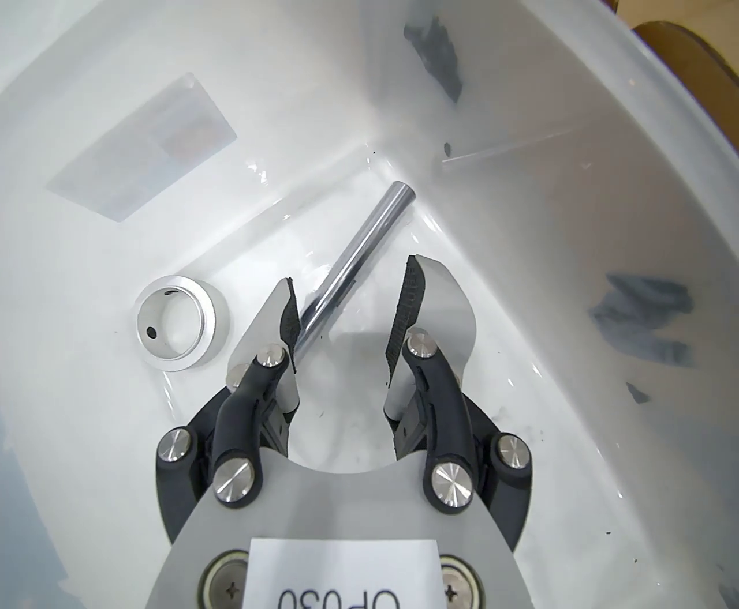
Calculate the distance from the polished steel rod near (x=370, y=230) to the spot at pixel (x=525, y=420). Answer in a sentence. The distance separating the polished steel rod near (x=370, y=230) and the spot at pixel (x=525, y=420) is roughly 111 mm.
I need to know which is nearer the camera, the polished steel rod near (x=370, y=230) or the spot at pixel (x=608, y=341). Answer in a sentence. Looking at the polished steel rod near (x=370, y=230) and the spot at pixel (x=608, y=341), what sits nearer the lens is the spot at pixel (x=608, y=341).
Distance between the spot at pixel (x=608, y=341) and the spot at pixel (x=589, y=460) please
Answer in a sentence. The straight-line distance between the spot at pixel (x=608, y=341) and the spot at pixel (x=589, y=460) is 65 mm.
